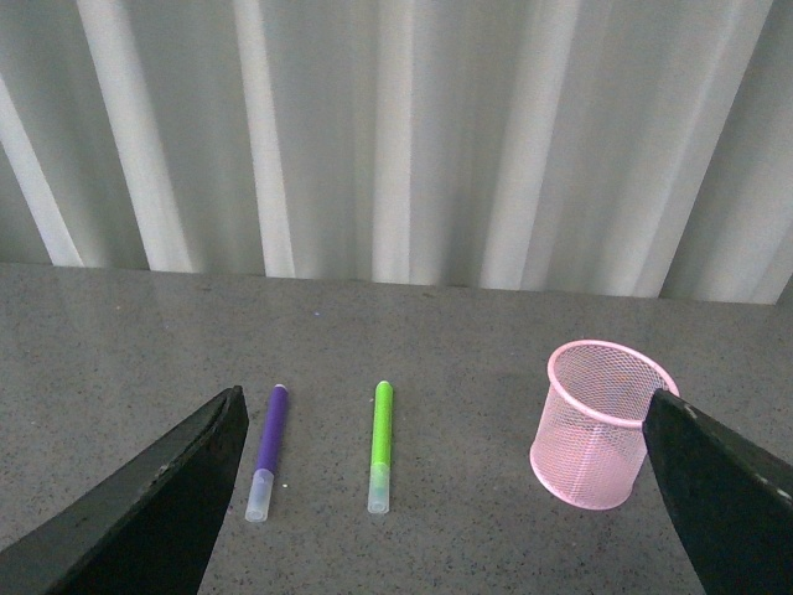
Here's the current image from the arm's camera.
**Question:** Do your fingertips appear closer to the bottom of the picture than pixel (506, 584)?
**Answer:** No.

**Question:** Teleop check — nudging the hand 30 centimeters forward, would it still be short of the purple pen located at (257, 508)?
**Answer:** No.

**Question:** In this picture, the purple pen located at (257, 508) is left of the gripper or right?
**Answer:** Left.

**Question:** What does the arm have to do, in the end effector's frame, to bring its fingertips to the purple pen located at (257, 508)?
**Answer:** Left by 11.0 centimeters, down by 23.6 centimeters and forward by 15.7 centimeters.

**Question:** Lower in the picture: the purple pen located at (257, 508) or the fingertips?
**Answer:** The purple pen located at (257, 508).

